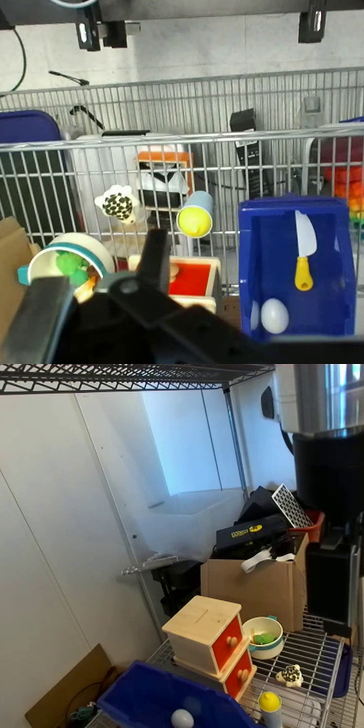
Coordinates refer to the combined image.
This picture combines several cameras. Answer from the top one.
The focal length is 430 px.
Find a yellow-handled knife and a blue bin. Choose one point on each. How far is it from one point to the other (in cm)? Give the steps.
Yellow-handled knife: pixel (305, 241), depth ~ 62.1 cm
Blue bin: pixel (327, 305), depth ~ 61.2 cm
Gap across the image ~ 9.5 cm
Depth gap = 62.1 - 61.2 = 0.9 cm
Straight-line distance = sqrt(gap across the image**2 + depth gap**2) = sqrt(9.5**2 + 0.9**2) = 9.5 cm
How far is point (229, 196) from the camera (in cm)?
136.1
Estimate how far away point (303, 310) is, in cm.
65.3
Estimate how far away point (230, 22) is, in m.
1.20
